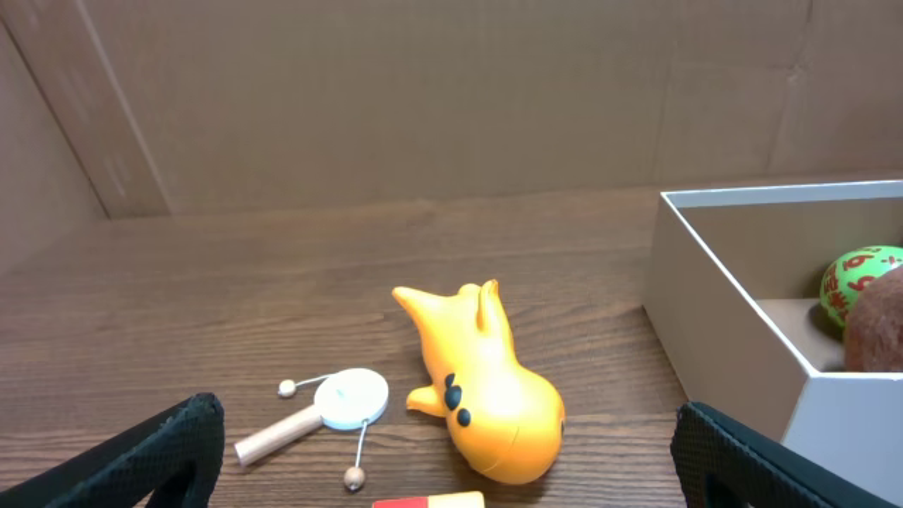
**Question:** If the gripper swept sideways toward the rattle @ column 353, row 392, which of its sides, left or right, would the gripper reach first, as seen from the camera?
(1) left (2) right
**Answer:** 2

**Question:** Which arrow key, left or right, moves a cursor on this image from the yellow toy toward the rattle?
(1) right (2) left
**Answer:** 2

